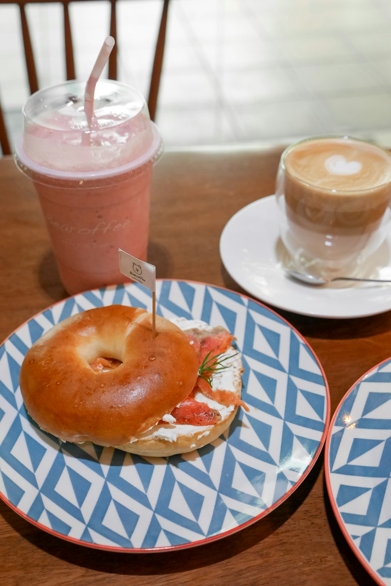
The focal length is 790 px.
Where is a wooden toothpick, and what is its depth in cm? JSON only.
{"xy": [154, 314], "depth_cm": 51.9}
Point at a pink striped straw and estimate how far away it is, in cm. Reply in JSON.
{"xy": [95, 78], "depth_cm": 53.1}
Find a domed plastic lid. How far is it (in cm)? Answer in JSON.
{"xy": [83, 143], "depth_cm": 54.3}
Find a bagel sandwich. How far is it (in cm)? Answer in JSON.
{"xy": [133, 381], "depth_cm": 50.0}
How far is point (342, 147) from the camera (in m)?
0.641
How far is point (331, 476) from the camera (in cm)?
47.9
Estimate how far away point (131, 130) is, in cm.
55.9
